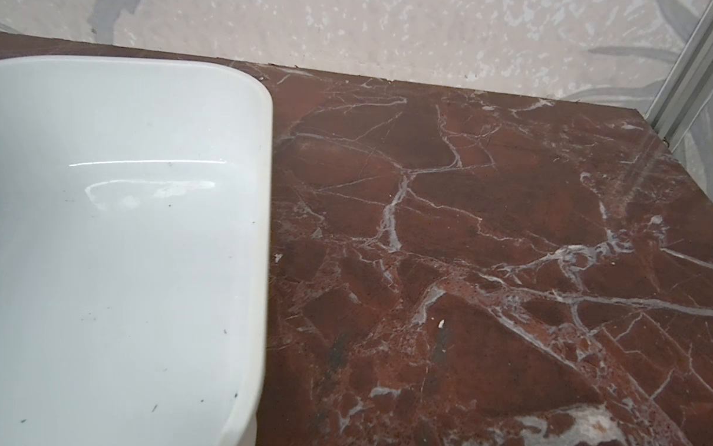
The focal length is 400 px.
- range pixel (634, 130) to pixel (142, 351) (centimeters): 44.5
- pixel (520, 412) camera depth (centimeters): 17.9
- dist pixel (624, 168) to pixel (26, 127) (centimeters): 43.1
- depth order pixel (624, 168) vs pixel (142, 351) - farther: pixel (624, 168)
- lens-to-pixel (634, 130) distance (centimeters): 37.8
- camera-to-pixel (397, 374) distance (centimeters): 19.1
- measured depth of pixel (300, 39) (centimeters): 42.8
